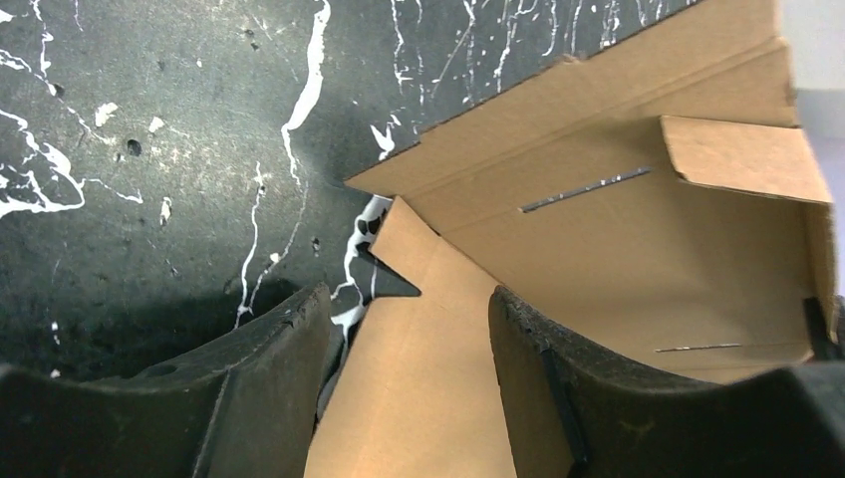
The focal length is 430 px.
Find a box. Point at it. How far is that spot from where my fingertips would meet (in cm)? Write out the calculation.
Where the fingertips would meet: at (407, 294), depth: about 14.9 cm
Box: at (626, 198), depth: about 15.8 cm
Forward = object depth - fingertip depth = 15.8 - 14.9 = 0.9 cm
Right of the fingertips: about 8.0 cm
Down from the fingertips: about -3.4 cm
Total distance = sqrt(forward^2 + right^2 + down^2) = sqrt(0.9^2 + 8.0^2 + (-3.4)^2) = 8.7 cm
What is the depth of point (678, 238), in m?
0.176
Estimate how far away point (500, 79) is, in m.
0.224
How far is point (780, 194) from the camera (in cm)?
10.9
